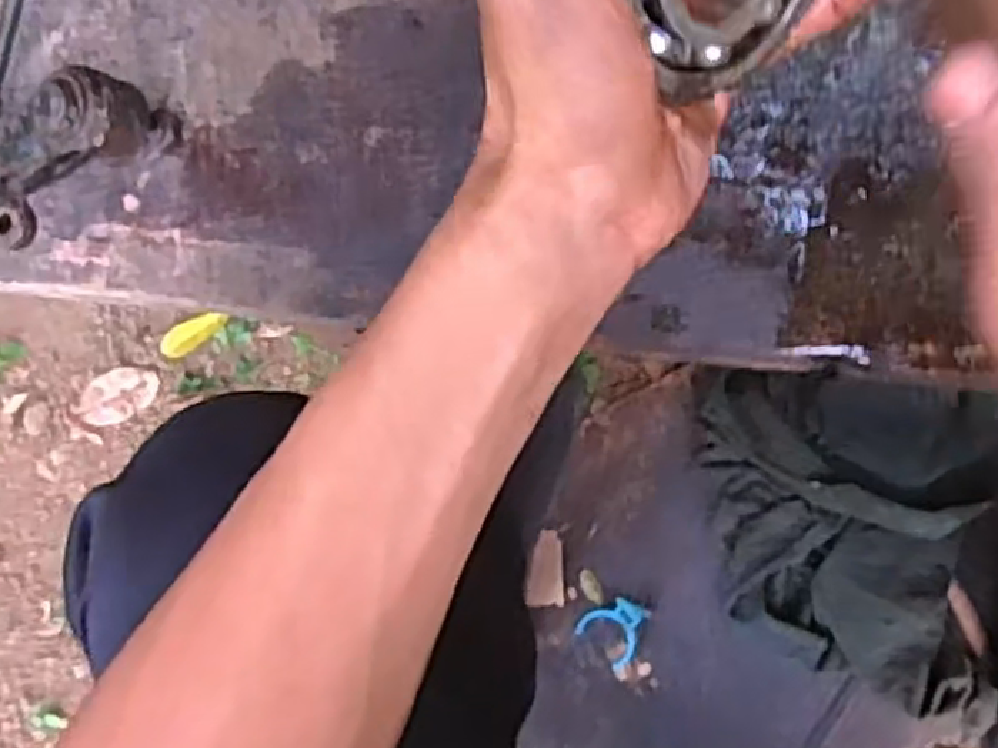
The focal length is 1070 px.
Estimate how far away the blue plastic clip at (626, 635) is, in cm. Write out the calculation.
Opposite edges: (581, 614), (634, 665)
Physical size ≈ 5.6 cm
Size in the image = √((634 - 581)² + (665 - 614)²) = 74 px
Distance = focal length · physical size / size in the image = 1070 · 5.6 / 74 = 81.0 cm
